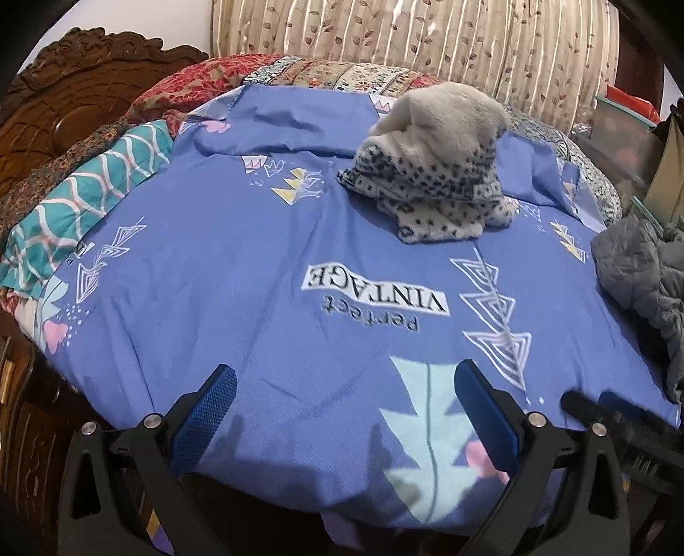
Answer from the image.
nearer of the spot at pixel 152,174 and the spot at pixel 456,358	The spot at pixel 456,358
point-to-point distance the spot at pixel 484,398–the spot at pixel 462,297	9 inches
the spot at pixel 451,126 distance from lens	9 inches
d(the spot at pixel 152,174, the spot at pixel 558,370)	34 inches
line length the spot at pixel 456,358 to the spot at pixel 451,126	10 inches
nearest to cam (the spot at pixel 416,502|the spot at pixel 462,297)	The spot at pixel 416,502
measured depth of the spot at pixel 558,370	9 inches
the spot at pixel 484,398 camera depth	3 inches
